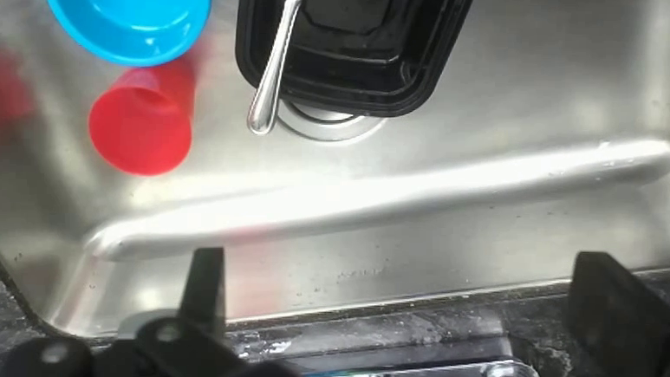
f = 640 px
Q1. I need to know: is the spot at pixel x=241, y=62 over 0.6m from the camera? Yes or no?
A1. No

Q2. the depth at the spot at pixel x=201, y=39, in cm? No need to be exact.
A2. I'd estimate 51cm.

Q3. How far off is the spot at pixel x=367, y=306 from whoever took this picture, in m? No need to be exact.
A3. The depth is 0.49m.

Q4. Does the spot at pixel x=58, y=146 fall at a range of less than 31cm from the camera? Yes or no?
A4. No

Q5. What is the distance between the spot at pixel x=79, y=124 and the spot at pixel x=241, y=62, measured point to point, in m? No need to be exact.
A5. That's roughly 0.17m.

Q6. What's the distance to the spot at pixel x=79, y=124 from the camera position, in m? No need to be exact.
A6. It's about 0.54m away.

